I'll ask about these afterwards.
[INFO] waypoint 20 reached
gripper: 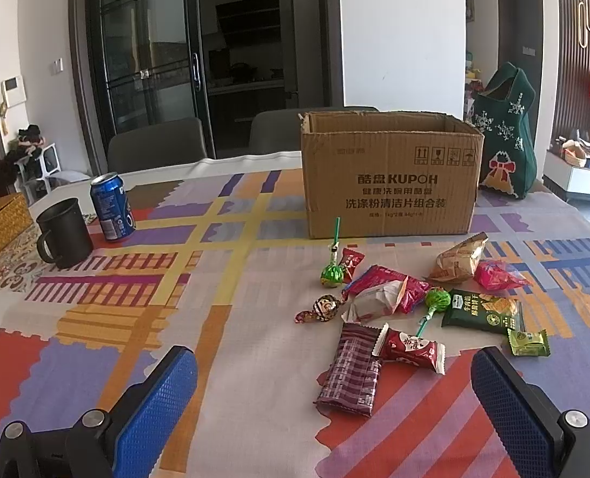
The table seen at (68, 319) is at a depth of 360 mm.
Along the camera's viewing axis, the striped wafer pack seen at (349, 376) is 254 mm out.
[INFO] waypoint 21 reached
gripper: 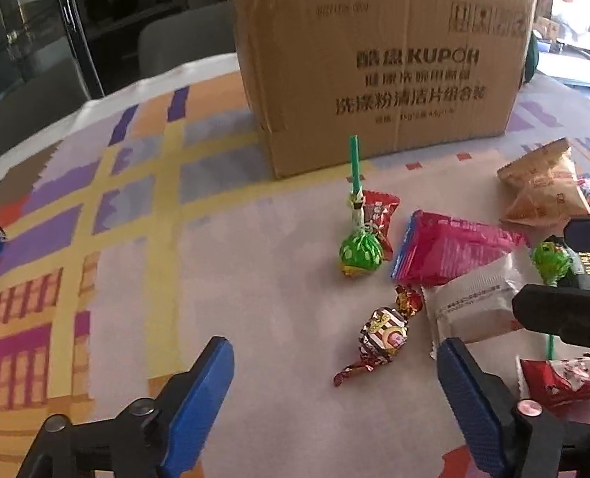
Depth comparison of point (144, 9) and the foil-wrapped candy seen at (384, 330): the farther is point (144, 9).
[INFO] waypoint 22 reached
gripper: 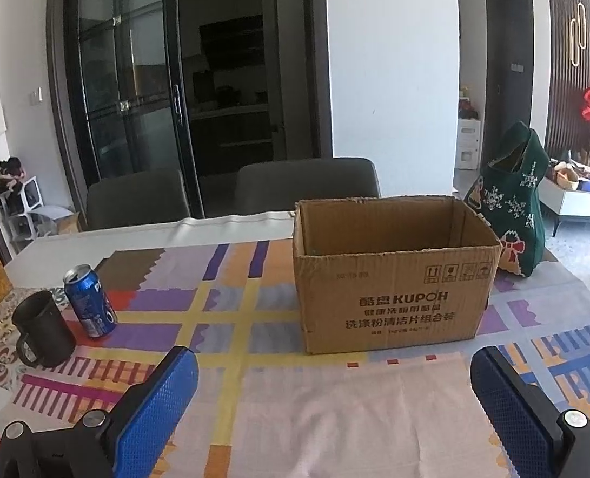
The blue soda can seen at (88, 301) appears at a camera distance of 434 mm.
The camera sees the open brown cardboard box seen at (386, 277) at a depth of 340 mm.
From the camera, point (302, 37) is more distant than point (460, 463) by 1168 mm.
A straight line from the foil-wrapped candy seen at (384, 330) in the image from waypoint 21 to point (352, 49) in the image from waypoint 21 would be 172 mm long.
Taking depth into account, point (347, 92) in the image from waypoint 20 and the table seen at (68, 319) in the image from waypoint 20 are 1474 mm apart.
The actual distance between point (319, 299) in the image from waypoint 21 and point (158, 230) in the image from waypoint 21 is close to 140 mm.
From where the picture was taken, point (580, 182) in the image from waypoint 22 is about 1725 mm away.
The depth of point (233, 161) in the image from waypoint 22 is 3552 mm.
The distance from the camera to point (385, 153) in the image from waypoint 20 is 386 mm.
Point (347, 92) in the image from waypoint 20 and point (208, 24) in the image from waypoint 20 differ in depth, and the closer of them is point (347, 92) in the image from waypoint 20.
